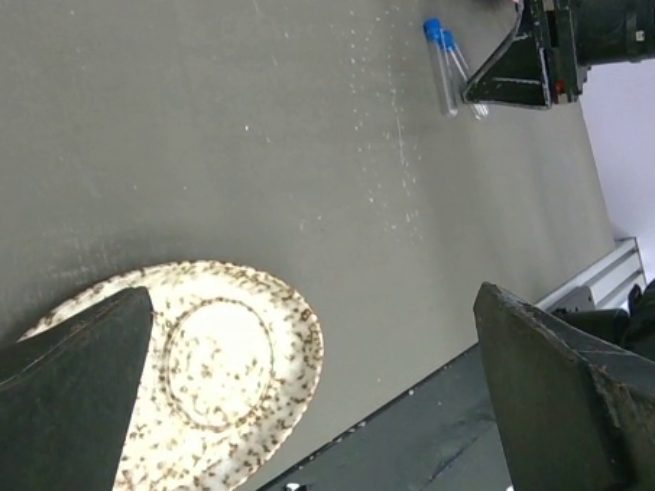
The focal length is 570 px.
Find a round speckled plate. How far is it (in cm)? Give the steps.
Location: (233, 363)
Opposite edges: (146, 268), (232, 489)
Size in pixels = √((232 − 146)² + (489 − 268)²) = 237 px
True size ≈ 11.4 cm
Distance = focal length × true size / size in pixels = 570 × 11.4 / 237 = 27.4 cm
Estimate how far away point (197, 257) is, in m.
0.29
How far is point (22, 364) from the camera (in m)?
0.09
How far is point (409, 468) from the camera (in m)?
0.38
